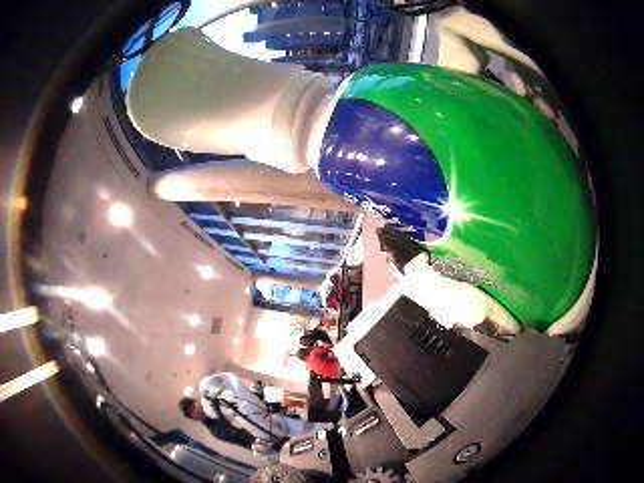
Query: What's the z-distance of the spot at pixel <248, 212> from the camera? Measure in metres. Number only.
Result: 3.33
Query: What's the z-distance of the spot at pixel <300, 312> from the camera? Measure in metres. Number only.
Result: 5.76
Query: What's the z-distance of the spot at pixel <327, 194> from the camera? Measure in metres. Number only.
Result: 1.62
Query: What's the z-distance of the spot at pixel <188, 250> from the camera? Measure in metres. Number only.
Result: 3.05
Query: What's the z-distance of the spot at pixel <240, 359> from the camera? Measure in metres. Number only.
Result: 4.47
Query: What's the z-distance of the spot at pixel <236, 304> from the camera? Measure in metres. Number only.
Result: 5.02
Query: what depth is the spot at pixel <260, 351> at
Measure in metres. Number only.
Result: 4.75
